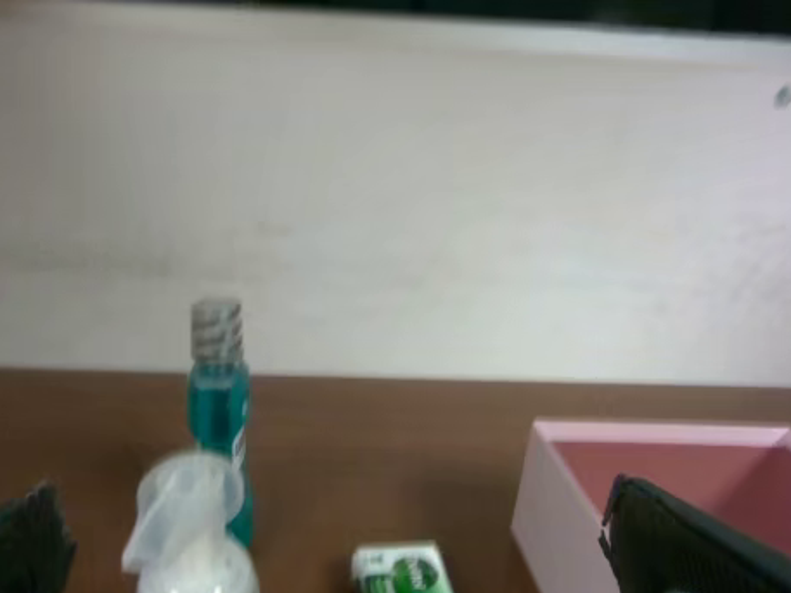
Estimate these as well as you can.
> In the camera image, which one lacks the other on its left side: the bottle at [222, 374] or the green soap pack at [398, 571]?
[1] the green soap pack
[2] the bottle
2
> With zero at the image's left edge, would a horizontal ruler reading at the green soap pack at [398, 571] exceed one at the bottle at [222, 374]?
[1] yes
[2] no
1
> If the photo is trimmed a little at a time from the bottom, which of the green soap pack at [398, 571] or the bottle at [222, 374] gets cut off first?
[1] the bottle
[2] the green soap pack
2
